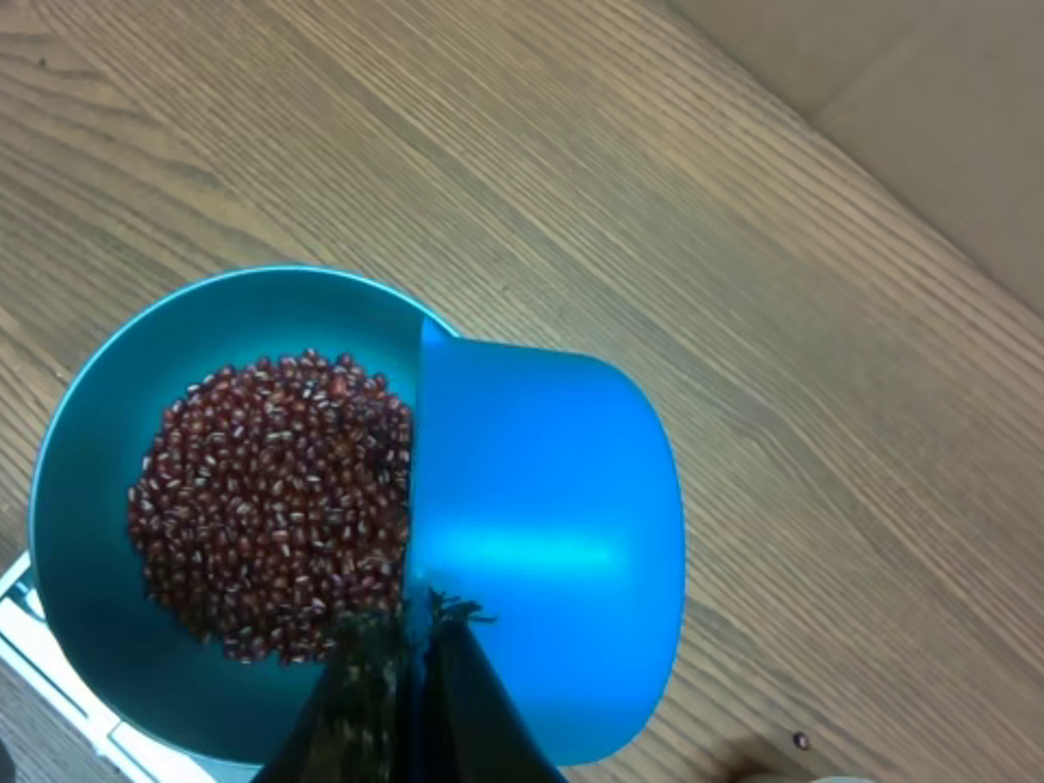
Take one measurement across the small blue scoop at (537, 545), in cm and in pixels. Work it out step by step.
True size ~ 4.0 cm
Opposite edges: (415, 538), (684, 555)
Size in pixels = sqrt((684 - 415)**2 + (555 - 538)**2) = 270 px
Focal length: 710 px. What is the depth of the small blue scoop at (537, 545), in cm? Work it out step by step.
Distance from the camera = focal length * true size / size in pixels = 710 * 4.0 / 270 = 10.5 cm
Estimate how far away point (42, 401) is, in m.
0.331
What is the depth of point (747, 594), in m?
0.353
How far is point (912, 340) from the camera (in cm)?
38.7
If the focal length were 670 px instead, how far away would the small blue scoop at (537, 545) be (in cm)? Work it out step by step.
Distance from the camera = focal length * true size / size in pixels = 670 * 4.0 / 270 = 9.9 cm
